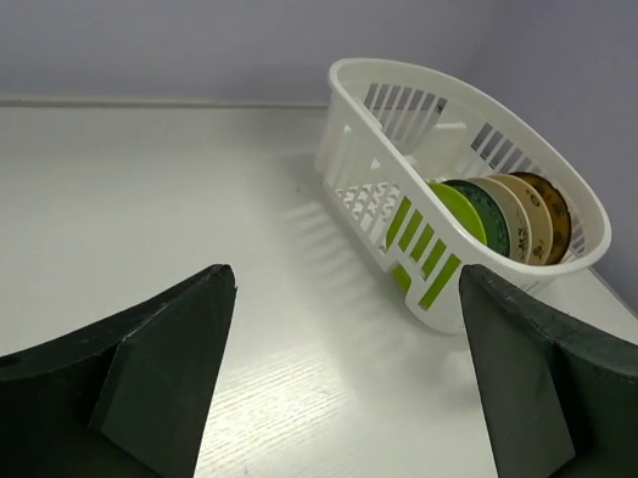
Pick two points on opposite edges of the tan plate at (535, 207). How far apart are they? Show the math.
Actual size ~ 11.4 cm
Edges: (510, 175), (547, 257)
Size in the image = sqrt((547 - 510)**2 + (257 - 175)**2) = 90 px
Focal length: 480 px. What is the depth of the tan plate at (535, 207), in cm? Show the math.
Distance from the camera = focal length * actual size / size in the image = 480 * 11.4 / 90 = 60.8 cm
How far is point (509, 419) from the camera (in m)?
0.103
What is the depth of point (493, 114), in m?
0.756
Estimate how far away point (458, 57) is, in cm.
98.7
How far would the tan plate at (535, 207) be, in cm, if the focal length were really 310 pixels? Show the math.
Distance from the camera = focal length * actual size / size in the image = 310 * 11.4 / 90 = 39.3 cm
